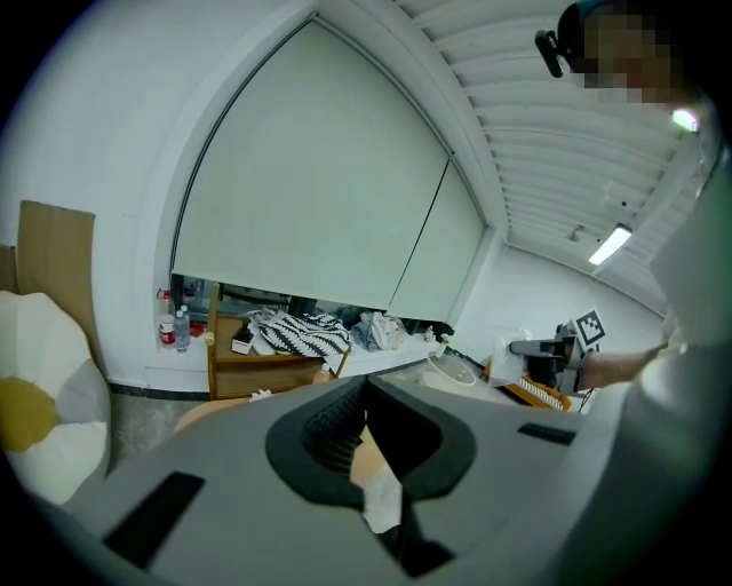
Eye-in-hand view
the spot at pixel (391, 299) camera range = 1781 mm.
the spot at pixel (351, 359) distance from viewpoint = 1469 mm.
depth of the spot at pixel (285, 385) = 782 mm.
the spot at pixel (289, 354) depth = 685 mm.
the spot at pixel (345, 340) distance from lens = 891 mm.
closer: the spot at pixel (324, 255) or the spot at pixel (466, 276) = The spot at pixel (324, 255).
